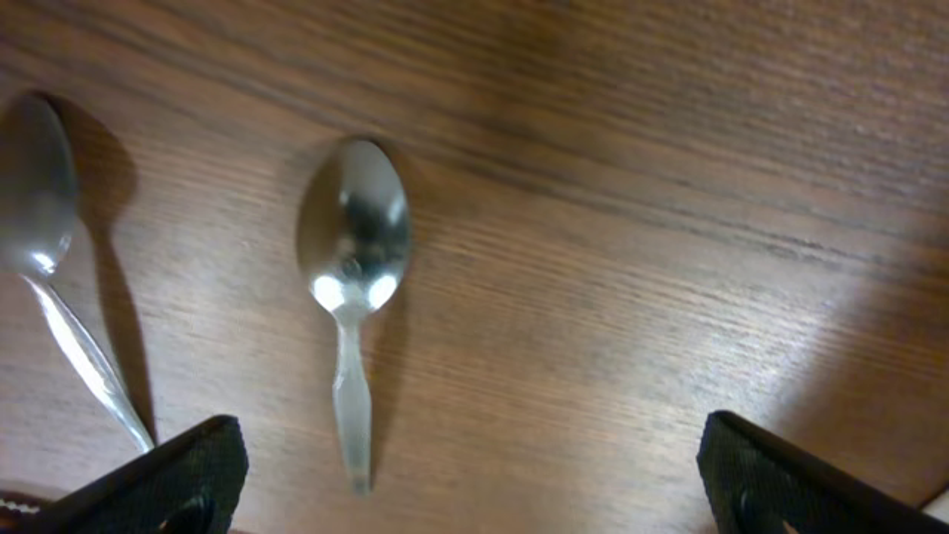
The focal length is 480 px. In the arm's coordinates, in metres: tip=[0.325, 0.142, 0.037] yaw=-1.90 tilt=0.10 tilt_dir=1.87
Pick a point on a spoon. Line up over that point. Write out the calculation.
Spoon: pixel (37, 172)
Going straight down, the gripper lands at: (487, 306)
Gap right in the image ≈ -0.107 m
Gap up in the image ≈ 0.038 m
Image right, in the arm's axes = (cos(yaw), sin(yaw)) = (cos(-1.90), sin(-1.90)) = (-0.323, -0.946)
Image up, in the arm's axes = (-sin(yaw), cos(yaw)) = (0.946, -0.323)
Move = gap right · image right + gap up · image up = -0.107 · (-0.323, -0.946) + 0.038 · (0.946, -0.323) = (0.071, 0.089) m
Goal = tip + move = (0.325, 0.142) + (0.071, 0.089) = (0.396, 0.231) m
Distance to move = √(0.071² + 0.089²) = 0.114 m
Lined up to begin with (within 0.02 m)? 0.114 ≥ 0.02, so no
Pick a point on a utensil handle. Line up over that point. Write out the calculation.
Utensil handle: pixel (86, 358)
Going straight down, the gripper lands at: (487, 306)
Gap right in the image ≈ -0.121 m
Gap up in the image ≈ -0.020 m
Image right, in the arm's axes = (cos(yaw), sin(yaw)) = (cos(-1.90), sin(-1.90)) = (-0.323, -0.946)
Image up, in the arm's axes = (-sin(yaw), cos(yaw)) = (0.946, -0.323)
Move = gap right · image right + gap up · image up = -0.121 · (-0.323, -0.946) + (-0.020) · (0.946, -0.323) = (0.020, 0.121) m
Goal = tip + move = (0.325, 0.142) + (0.020, 0.121) = (0.345, 0.263) m
Distance to move = √(0.020² + 0.121²) = 0.123 m
Lined up to begin with (within 0.02 m)? 0.123 ≥ 0.02, so no
